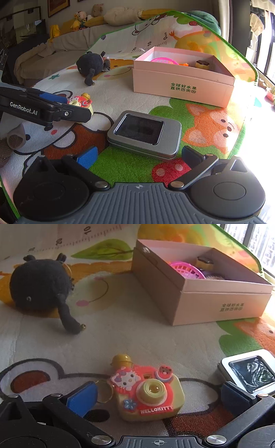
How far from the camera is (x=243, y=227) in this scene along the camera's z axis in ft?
7.548

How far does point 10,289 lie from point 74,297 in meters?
0.103

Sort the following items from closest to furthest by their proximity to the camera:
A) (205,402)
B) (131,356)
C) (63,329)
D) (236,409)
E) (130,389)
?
(236,409) → (130,389) → (205,402) → (131,356) → (63,329)

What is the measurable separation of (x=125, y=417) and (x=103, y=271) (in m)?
0.308

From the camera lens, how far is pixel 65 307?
225 millimetres

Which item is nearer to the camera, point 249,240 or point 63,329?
point 63,329

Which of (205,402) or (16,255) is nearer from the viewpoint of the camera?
(205,402)

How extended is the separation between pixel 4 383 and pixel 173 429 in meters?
0.163

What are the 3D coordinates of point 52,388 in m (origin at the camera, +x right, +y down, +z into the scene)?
(-0.079, 0.048, 0.164)

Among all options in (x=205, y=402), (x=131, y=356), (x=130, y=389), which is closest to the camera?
(x=130, y=389)

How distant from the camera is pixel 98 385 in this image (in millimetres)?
174

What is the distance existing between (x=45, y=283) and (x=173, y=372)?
0.597 feet

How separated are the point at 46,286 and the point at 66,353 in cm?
8.7

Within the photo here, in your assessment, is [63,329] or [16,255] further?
[16,255]

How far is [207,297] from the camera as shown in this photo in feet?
0.791

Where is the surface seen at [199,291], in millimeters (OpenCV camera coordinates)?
(77, -56, 231)

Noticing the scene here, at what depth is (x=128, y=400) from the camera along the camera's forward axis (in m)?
0.142

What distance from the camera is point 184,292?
22.5cm

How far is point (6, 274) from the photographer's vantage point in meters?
0.324

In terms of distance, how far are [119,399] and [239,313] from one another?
24.4 cm

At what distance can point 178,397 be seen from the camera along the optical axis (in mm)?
147

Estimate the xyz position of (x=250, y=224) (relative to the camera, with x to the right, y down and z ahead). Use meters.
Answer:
(1.562, -1.611, 2.117)

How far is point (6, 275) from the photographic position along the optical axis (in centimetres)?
32.0
